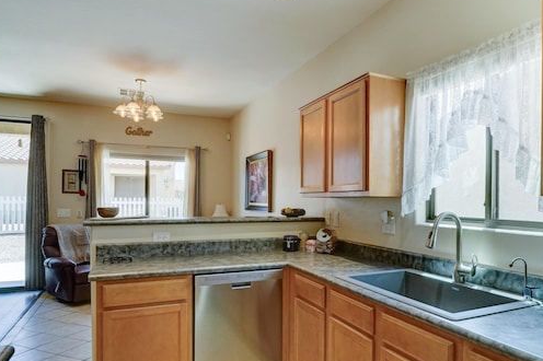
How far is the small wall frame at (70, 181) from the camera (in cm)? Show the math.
Endpoints: (70, 169), (70, 193)
Real span ≈ 35.7 cm
Span in pixels = 193 - 169 = 24 px
Focal length ≈ 360 px
Depth = focal length * real span / span in pixels = 360 * 35.7 / 24 = 535.5 cm
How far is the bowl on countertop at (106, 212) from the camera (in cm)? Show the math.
Endpoints: (96, 210), (119, 210)
Real span ≈ 17.1 cm
Span in pixels = 119 - 96 = 23 px
Depth = focal length * real span / span in pixels = 360 * 17.1 / 23 = 267.7 cm
